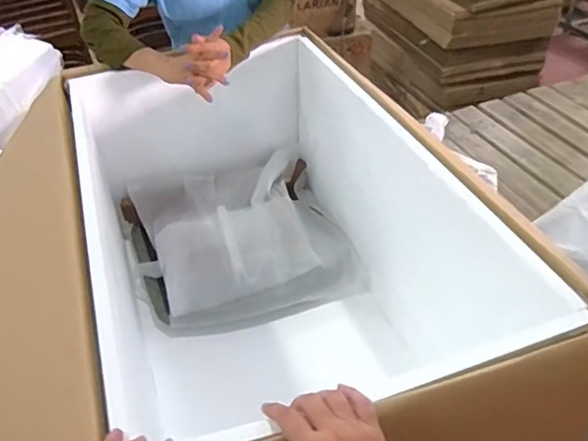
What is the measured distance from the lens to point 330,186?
1359 millimetres

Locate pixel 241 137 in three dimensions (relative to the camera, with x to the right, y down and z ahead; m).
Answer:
(-0.141, -0.209, 1.377)

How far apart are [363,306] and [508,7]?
1817 millimetres

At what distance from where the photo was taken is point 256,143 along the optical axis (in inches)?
55.49

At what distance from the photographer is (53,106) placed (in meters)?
1.15

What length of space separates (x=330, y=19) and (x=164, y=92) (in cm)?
134.2

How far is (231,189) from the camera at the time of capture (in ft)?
4.52

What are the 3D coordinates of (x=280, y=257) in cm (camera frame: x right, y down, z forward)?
(-3.6, 8.4, 119.7)

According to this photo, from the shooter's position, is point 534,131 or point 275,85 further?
point 534,131

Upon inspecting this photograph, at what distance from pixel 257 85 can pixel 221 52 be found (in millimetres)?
202

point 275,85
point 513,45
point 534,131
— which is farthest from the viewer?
point 513,45

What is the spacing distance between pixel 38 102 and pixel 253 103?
1.616ft

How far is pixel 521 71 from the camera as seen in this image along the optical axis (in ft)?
8.40

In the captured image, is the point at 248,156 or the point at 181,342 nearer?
the point at 181,342

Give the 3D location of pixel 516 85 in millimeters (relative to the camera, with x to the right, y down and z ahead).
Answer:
(1002, -608, 2578)

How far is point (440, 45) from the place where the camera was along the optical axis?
2.51 metres

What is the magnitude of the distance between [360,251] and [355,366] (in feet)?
0.88

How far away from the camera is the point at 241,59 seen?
1232 millimetres

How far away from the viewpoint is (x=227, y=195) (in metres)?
1.36

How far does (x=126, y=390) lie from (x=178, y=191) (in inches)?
22.90

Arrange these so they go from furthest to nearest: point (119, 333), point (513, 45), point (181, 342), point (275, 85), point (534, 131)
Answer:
point (513, 45) > point (534, 131) > point (275, 85) > point (181, 342) > point (119, 333)

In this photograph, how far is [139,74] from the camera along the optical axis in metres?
1.19

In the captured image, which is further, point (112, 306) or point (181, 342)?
point (181, 342)
